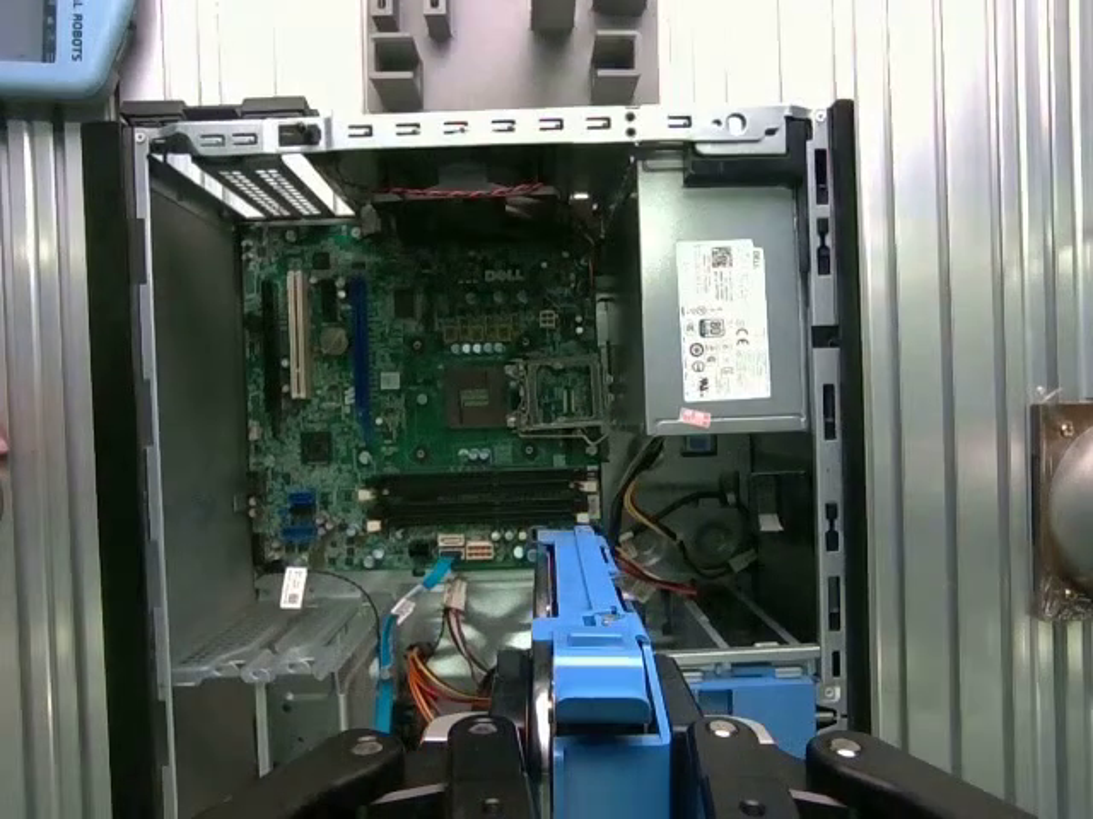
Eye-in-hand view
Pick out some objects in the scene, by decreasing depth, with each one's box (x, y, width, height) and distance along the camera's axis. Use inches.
green motherboard: [243, 224, 363, 346]; 18.4 in
grey plastic holder: [371, 32, 53, 79]; 17.7 in
grey plastic holder: [591, 31, 49, 73]; 17.4 in
grey plastic holder: [172, 601, 200, 85]; 14.8 in

